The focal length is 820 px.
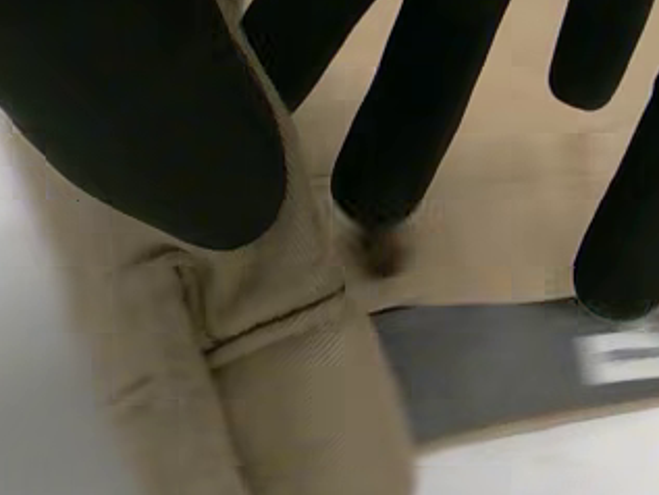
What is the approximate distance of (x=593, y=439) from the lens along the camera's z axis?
26.5cm

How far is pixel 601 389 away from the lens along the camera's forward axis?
0.872ft

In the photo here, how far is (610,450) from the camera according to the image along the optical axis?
0.267 metres

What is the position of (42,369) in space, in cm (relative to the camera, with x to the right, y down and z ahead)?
(-6.7, 2.9, 19.5)

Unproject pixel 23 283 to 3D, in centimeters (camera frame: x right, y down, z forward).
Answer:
(-7.3, 0.9, 20.0)

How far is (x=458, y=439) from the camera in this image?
0.240 metres

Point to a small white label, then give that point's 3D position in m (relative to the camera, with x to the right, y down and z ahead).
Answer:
[649, 358], at (0.111, 0.039, 0.278)

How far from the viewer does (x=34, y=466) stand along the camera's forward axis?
0.187 metres

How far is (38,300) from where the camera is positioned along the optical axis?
20.0 cm

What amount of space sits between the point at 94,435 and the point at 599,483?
162 mm

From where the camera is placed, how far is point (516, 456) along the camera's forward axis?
0.815 feet

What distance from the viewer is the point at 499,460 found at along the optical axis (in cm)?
24.6
